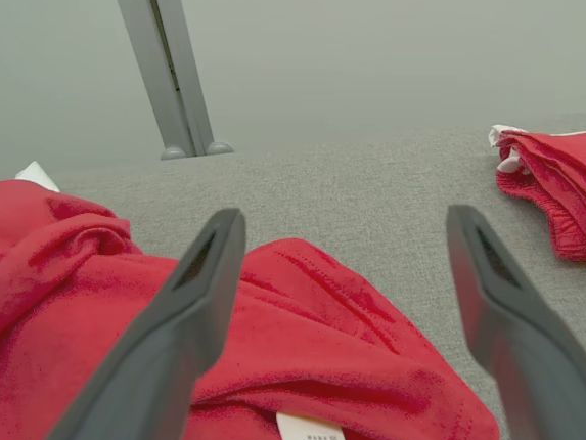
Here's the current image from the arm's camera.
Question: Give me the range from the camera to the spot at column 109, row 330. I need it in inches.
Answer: 8.6 in.

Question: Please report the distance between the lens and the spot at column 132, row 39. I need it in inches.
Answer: 26.2 in.

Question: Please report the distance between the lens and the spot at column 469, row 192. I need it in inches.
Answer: 13.4 in.

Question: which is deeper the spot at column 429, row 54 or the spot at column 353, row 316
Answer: The spot at column 429, row 54.

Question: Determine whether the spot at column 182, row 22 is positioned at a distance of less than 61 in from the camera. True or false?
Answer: True.

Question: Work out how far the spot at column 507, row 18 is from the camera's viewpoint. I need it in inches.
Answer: 25.1 in.

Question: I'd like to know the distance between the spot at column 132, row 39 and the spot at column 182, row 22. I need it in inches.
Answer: 2.8 in.

